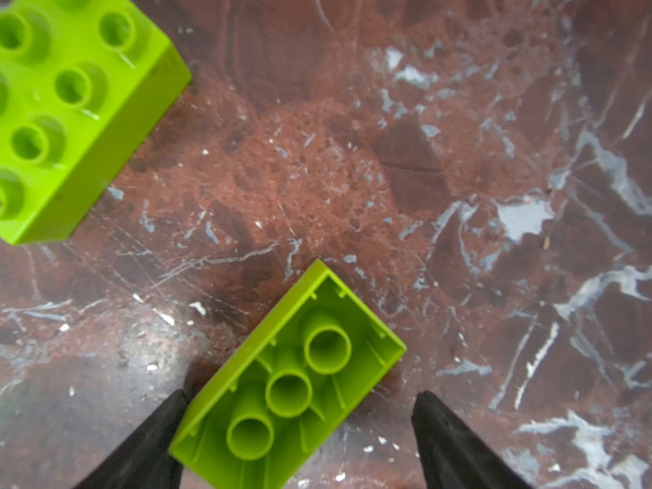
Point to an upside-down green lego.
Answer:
(290, 382)

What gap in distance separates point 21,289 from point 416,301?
134 millimetres

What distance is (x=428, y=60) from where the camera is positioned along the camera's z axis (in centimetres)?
9.7

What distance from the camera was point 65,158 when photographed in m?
0.063

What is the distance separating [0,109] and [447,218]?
0.131m

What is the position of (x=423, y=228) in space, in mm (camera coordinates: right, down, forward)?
(34, -5, 103)

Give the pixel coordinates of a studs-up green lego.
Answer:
[41,115]

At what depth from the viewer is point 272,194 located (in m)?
0.092

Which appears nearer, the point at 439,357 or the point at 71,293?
the point at 71,293

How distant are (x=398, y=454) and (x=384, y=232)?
81 millimetres

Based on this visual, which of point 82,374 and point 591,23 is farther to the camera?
point 591,23

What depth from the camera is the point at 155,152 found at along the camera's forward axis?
3.29 inches

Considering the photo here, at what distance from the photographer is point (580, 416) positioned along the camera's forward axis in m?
0.123

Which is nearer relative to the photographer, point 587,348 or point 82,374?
point 82,374

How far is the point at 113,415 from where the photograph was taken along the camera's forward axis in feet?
0.291

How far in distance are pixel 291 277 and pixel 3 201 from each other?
0.252ft

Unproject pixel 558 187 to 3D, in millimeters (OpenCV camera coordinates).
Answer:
(84, -20, 110)

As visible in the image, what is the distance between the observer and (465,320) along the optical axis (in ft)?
0.358

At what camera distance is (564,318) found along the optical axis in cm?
11.7
